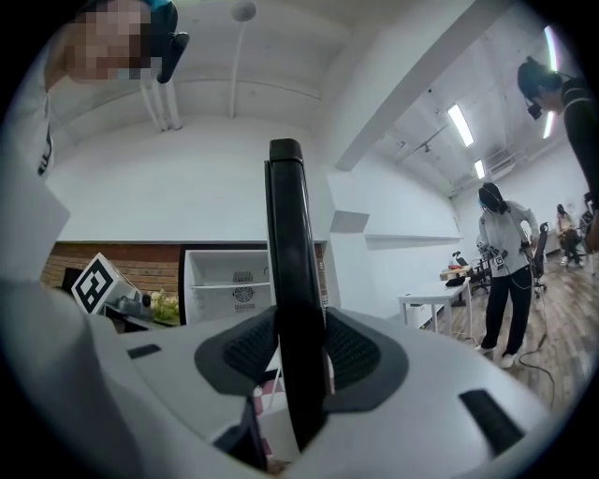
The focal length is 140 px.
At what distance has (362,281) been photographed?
3.994ft

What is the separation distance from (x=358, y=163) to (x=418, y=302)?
75.79 inches

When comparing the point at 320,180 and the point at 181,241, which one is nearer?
the point at 181,241

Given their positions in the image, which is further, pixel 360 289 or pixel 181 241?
pixel 360 289

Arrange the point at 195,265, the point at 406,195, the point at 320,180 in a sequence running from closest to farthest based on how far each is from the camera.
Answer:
the point at 195,265 → the point at 320,180 → the point at 406,195

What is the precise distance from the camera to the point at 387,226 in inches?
64.65

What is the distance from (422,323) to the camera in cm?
155.2

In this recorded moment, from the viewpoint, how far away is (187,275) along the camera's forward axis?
371 mm

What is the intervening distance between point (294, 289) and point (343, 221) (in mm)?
1215

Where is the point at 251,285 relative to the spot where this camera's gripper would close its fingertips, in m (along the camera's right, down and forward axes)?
(-0.209, 0.152, 0.447)

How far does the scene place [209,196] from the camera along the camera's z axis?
1.041m

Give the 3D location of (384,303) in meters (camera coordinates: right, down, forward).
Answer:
(0.891, 0.732, 1.340)

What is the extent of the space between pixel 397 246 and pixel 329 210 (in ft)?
3.971

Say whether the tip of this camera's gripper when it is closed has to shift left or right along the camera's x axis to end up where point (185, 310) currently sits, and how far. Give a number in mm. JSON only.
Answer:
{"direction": "left", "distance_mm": 352}

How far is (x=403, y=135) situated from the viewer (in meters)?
1.848

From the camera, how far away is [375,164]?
207.5 cm

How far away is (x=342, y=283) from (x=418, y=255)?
1715 millimetres

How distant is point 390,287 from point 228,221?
1814mm

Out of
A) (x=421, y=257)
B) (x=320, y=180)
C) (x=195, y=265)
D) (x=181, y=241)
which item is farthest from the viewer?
(x=421, y=257)

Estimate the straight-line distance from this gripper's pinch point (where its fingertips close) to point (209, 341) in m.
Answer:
0.068

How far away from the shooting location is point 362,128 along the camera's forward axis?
940 mm

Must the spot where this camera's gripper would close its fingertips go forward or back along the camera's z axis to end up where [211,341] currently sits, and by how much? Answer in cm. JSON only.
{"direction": "back", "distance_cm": 5.7}

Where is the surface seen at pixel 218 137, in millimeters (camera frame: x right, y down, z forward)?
(-944, -1120, 1245)

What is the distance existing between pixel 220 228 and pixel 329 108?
5.691 feet

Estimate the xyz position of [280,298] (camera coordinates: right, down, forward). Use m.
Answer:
(-0.017, 0.047, 0.101)

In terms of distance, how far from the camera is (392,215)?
5.771ft

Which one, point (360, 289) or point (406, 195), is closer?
point (360, 289)
